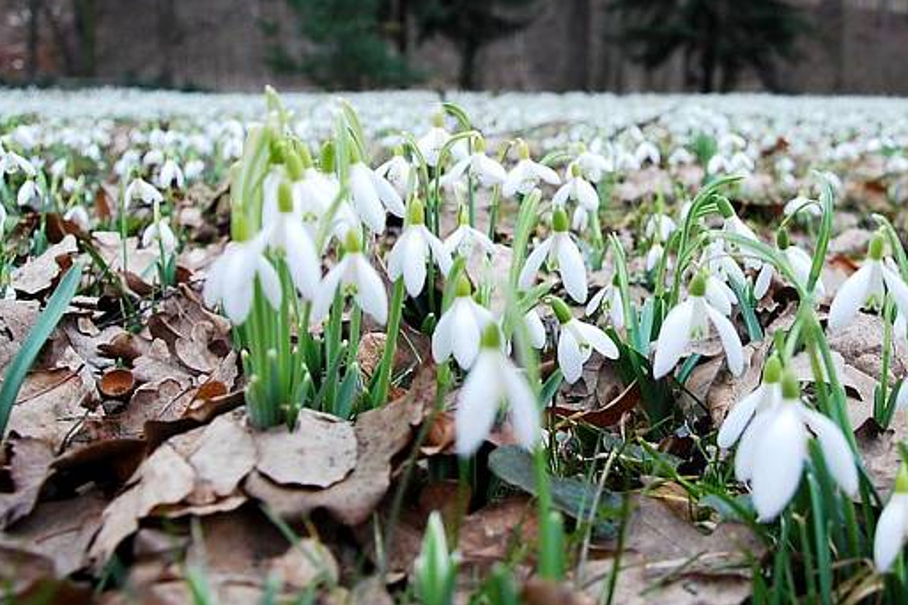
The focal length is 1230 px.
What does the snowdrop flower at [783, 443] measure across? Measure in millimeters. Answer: ~26 millimeters
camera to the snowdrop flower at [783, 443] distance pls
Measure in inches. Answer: ~11.7 inches
